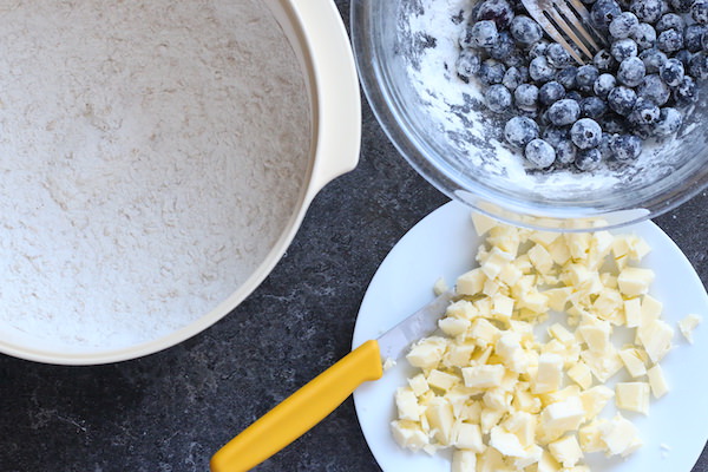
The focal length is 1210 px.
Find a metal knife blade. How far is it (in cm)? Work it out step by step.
Position in the image: (413, 327)
Edge pixels: (381, 354), (453, 294)
Size in the image = √((453 − 381)² + (354 − 294)²) = 94 px
True size ≈ 5.1 cm
Distance = focal length × true size ÷ size in the image = 1210 × 5.1 ÷ 94 = 65.6 cm
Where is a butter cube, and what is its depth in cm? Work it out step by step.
Position in the image: (620, 437)
Edge pixels: (609, 421), (631, 452)
Size in the image = √((631 − 609)² + (452 − 421)²) = 38 px
True size ≈ 2.0 cm
Distance = focal length × true size ÷ size in the image = 1210 × 2.0 ÷ 38 = 63.7 cm
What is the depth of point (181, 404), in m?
0.682
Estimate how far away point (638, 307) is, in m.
0.651
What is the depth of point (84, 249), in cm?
63.3
